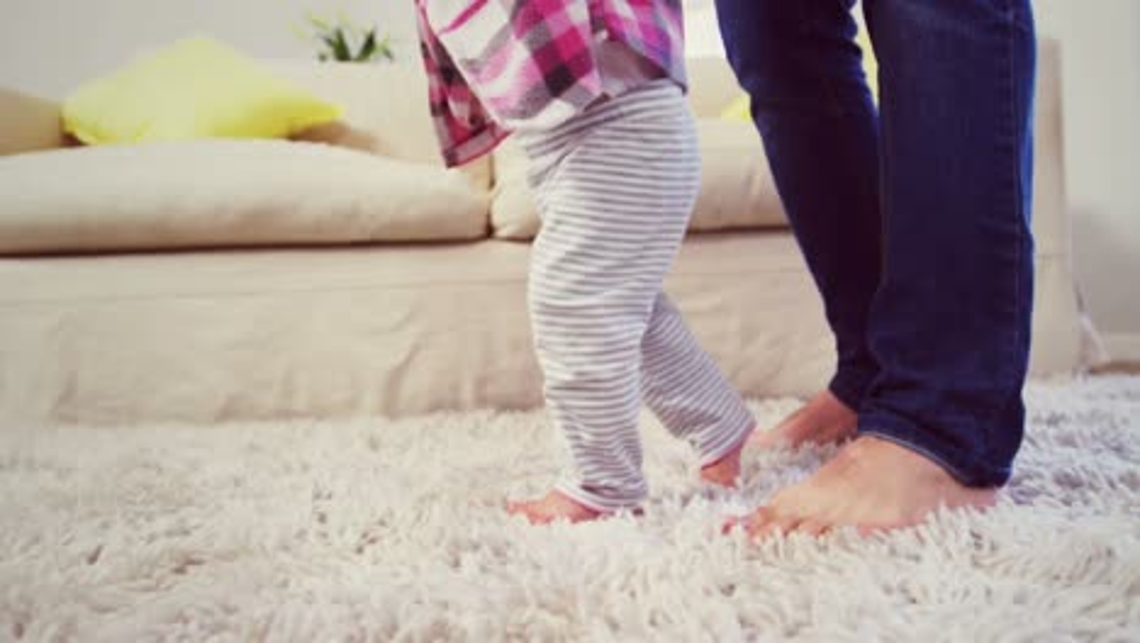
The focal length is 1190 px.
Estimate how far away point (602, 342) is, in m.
0.910
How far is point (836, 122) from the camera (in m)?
1.012
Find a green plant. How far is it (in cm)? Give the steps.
Location: (344, 40)
Edge pixels: (298, 28), (393, 54)
Span in the image = √((393 - 298)² + (54 - 28)²) = 98 px
Actual span ≈ 21.3 cm
Distance = focal length · actual span / span in the image = 1190 · 21.3 / 98 = 258.6 cm
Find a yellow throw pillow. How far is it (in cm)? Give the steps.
Location: (191, 101)
Edge pixels: (64, 103), (339, 108)
Span in the image = √((339 - 64)² + (108 - 103)²) = 275 px
Actual span ≈ 42.3 cm
Distance = focal length · actual span / span in the image = 1190 · 42.3 / 275 = 183.0 cm
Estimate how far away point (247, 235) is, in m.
1.425
